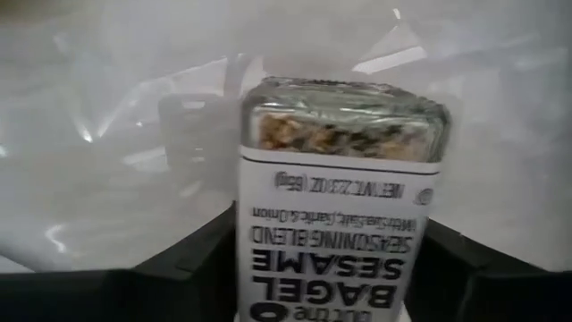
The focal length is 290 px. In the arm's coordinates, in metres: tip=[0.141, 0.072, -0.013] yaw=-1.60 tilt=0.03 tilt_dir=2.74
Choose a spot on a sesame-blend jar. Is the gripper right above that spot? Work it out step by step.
Sesame-blend jar: pixel (340, 197)
Spot straight below the gripper: (319, 211)
Error right in the picture ~ 0.001 m
Error up in the picture ~ 0.026 m
Picture right, in the arm's axes = (cos(yaw), sin(yaw)) = (cos(-1.60), sin(-1.60)) = (-0.029, -1.000)
Picture up, in the arm's axes = (-sin(yaw), cos(yaw)) = (1.000, -0.029)
Move = error right * picture right + error up * picture up = 0.001 * (-0.029, -1.000) + 0.026 * (1.000, -0.029) = (0.026, -0.002) m
New position = tip + move = (0.141, 0.072) + (0.026, -0.002) = (0.167, 0.070) m
Length of the move = sqrt(0.026**2 + (-0.002)**2) = 0.026 m
Lined up (within 0.02 m)? 0.026 >= 0.02, so no
